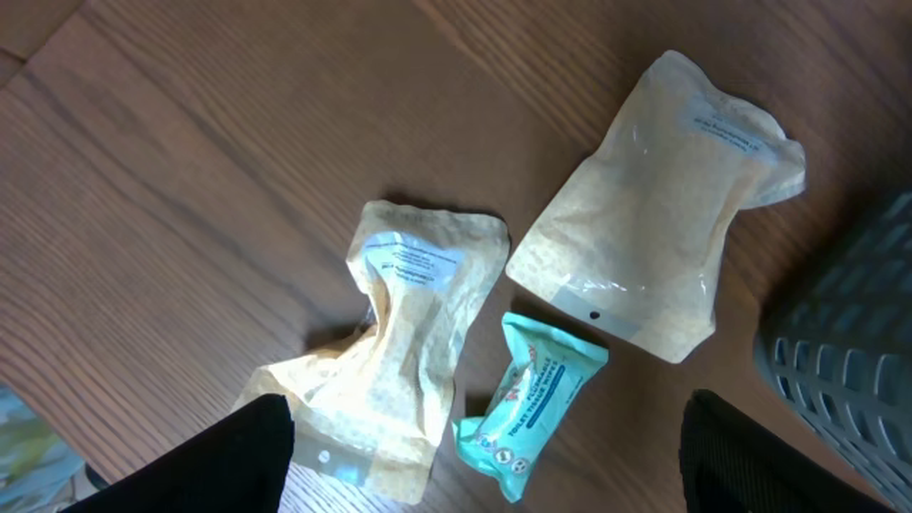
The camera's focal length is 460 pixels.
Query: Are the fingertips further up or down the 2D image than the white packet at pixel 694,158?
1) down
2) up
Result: 1
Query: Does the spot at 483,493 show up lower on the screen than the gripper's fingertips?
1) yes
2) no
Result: 1
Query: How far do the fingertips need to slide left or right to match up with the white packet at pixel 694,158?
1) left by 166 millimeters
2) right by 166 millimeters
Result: 2
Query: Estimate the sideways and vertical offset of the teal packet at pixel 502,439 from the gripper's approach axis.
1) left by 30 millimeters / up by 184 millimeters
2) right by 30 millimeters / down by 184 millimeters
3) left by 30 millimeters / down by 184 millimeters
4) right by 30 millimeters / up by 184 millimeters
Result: 2
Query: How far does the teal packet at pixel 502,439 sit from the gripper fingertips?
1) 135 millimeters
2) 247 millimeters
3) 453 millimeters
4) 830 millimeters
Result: 2
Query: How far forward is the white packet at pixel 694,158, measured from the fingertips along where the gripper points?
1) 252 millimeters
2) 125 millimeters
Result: 1
